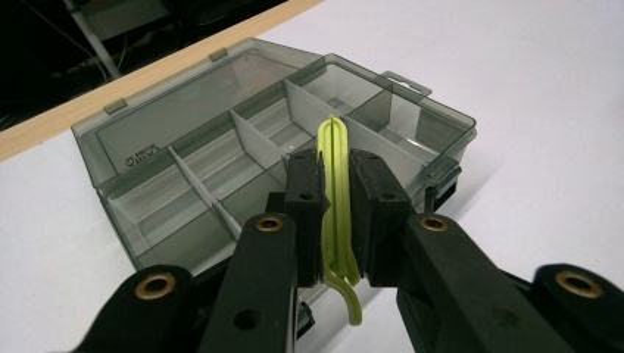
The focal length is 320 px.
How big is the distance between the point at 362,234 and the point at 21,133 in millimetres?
399

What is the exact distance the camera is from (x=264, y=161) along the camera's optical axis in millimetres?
223

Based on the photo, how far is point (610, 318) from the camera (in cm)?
5.1

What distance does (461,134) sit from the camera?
181mm

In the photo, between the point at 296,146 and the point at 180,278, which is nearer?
the point at 180,278

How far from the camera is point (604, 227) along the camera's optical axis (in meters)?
0.181

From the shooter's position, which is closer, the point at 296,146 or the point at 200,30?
the point at 296,146

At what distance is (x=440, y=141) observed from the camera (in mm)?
211

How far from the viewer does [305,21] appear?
383 mm

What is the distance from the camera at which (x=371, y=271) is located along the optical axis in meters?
0.081

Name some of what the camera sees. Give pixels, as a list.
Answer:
- yellow-green rubber band [336, 199]

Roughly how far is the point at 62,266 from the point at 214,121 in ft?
0.438

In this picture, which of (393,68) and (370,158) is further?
(393,68)

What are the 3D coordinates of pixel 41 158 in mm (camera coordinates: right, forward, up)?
(-232, 272, 16)

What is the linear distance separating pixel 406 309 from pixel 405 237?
0.018 meters

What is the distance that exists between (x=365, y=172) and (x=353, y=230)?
0.016 m

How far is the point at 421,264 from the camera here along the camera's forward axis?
0.216 ft

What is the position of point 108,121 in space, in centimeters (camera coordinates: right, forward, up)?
(-18.1, 28.2, 4.9)
